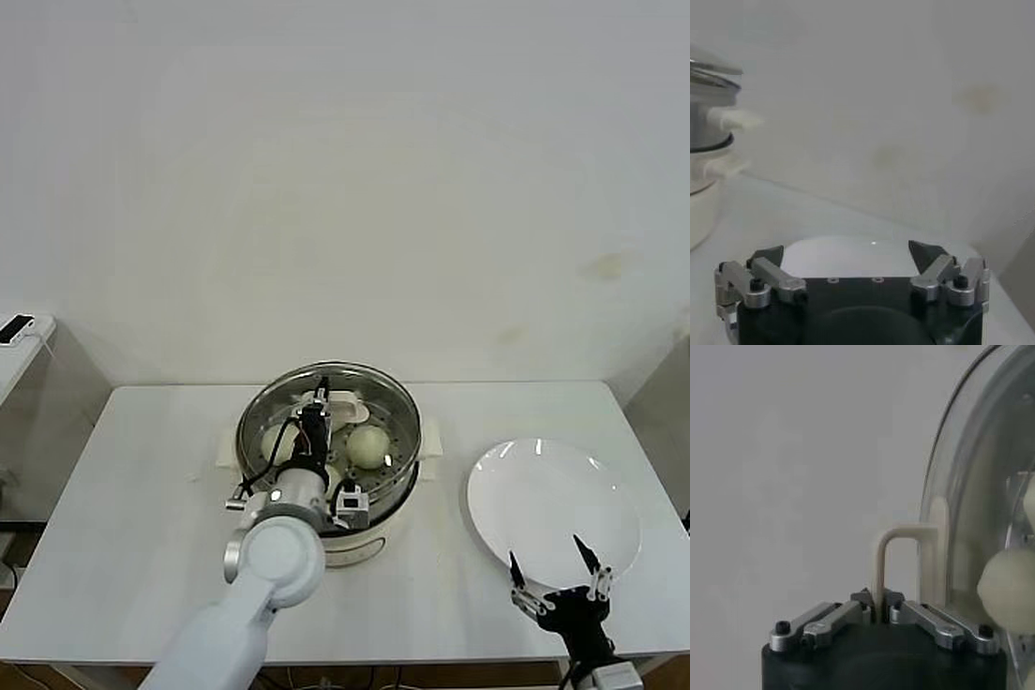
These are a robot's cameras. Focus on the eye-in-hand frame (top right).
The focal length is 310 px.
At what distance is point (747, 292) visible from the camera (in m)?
0.140

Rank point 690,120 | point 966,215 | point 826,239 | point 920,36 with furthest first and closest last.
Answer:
1. point 966,215
2. point 920,36
3. point 826,239
4. point 690,120

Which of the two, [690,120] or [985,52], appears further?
[985,52]

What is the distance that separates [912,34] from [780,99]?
30.9 centimetres

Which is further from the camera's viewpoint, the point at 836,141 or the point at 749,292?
the point at 836,141

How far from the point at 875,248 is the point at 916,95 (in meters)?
0.331

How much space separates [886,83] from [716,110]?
1.345 ft

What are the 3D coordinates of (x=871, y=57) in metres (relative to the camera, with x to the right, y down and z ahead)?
(0.017, -0.241, 0.650)

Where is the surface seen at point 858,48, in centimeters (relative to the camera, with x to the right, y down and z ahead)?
(-1.0, -25.8, 64.7)

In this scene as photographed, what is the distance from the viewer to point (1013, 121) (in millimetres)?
678

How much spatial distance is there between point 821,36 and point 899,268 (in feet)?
1.586

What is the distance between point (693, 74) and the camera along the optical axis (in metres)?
0.312

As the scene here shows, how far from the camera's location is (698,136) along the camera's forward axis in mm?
327

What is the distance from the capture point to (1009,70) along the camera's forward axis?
2.143 ft

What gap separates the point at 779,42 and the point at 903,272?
0.521 m

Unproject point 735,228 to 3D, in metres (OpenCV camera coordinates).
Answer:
(-0.206, 0.090, 0.482)

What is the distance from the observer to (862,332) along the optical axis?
0.122 meters

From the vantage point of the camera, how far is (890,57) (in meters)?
0.650

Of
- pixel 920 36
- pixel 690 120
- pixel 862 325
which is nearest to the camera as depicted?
pixel 862 325

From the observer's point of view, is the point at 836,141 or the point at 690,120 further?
the point at 836,141

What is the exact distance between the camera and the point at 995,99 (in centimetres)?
66.7

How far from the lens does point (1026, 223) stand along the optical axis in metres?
0.735

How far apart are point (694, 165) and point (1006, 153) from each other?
2.026 feet
